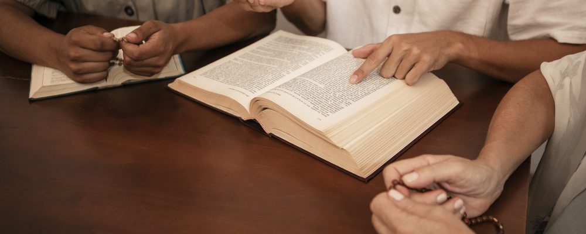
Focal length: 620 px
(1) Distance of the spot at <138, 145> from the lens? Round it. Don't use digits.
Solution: Seventy-three centimetres
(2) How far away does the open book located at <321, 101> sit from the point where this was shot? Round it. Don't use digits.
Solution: Seventy-one centimetres
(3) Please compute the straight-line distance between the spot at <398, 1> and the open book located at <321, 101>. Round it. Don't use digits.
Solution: Thirty-seven centimetres
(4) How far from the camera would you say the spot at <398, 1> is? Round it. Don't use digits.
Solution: One hundred one centimetres
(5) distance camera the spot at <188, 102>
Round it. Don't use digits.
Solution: Eighty-two centimetres
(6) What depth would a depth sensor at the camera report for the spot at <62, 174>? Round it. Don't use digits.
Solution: Sixty-eight centimetres
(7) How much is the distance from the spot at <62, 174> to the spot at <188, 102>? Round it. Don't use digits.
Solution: Twenty centimetres
